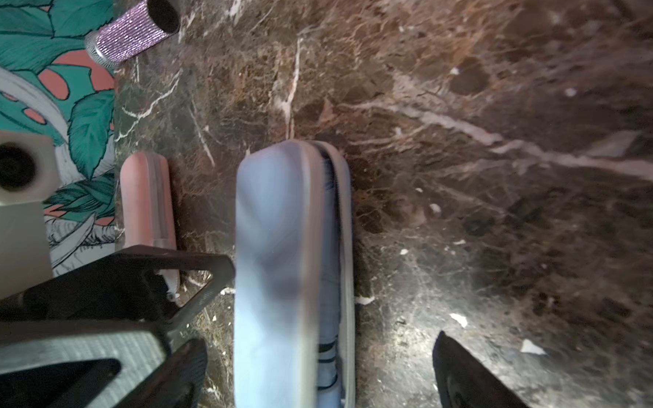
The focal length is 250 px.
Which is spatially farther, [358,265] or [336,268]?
[358,265]

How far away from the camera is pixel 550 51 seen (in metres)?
0.108

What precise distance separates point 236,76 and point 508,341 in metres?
0.270

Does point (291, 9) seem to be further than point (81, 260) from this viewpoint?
No

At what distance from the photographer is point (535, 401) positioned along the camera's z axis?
0.112 meters

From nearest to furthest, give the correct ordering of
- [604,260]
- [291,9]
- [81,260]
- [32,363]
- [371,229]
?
[32,363] < [604,260] < [371,229] < [291,9] < [81,260]

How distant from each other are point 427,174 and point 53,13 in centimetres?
66.9

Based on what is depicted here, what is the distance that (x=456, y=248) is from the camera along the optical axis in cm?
13.0

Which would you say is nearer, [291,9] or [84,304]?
[84,304]

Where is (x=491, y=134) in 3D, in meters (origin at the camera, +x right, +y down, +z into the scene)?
(0.078, -0.031, 0.121)

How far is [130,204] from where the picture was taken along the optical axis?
0.967ft

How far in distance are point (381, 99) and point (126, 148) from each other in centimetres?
47.5

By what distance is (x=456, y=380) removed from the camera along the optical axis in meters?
0.080

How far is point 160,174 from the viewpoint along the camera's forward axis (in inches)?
11.96

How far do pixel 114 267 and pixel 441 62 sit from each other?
226 mm

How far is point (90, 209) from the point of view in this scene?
48.2cm

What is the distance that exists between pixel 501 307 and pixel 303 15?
0.213 metres

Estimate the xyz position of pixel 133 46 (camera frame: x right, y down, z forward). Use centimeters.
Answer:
(-26.2, -20.0, 32.7)

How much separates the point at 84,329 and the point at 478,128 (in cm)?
18.2

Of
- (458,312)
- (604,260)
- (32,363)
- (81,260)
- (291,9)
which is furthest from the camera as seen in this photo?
(81,260)

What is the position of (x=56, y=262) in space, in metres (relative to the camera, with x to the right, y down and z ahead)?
(-0.521, 0.105, 0.450)

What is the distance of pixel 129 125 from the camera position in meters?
0.412

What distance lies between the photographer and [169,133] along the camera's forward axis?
0.322 m
